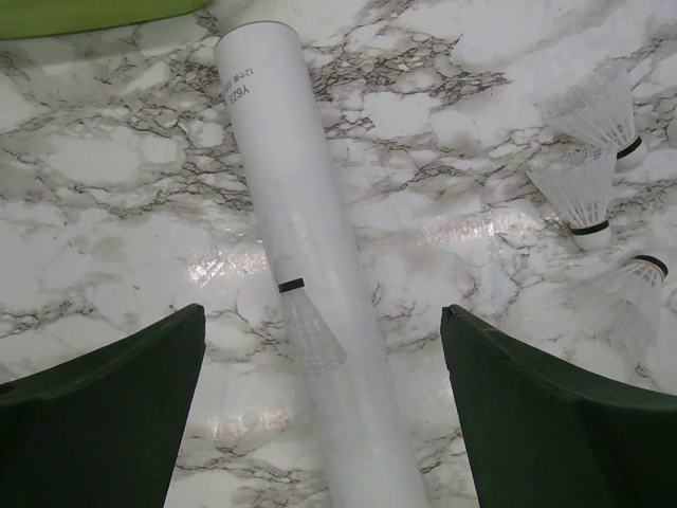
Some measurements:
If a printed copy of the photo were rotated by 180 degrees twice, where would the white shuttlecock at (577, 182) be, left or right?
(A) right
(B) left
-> A
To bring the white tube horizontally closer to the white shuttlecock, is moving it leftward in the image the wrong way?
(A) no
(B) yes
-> B
